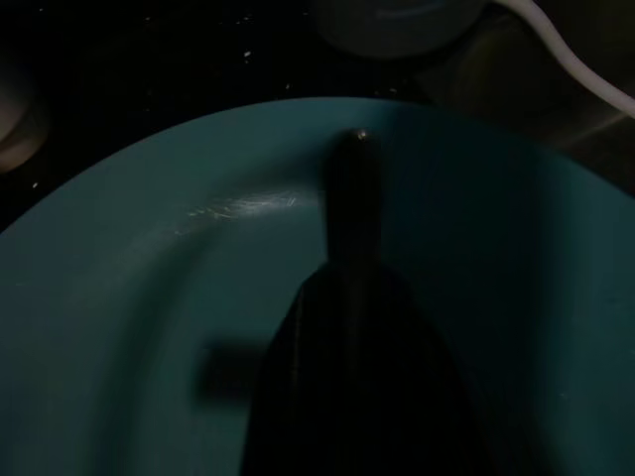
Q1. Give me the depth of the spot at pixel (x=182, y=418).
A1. 99 mm

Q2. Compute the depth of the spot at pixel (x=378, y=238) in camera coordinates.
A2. 104 mm

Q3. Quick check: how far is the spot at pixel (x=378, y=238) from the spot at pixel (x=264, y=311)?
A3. 35 mm

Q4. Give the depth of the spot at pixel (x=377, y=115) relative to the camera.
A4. 105 mm

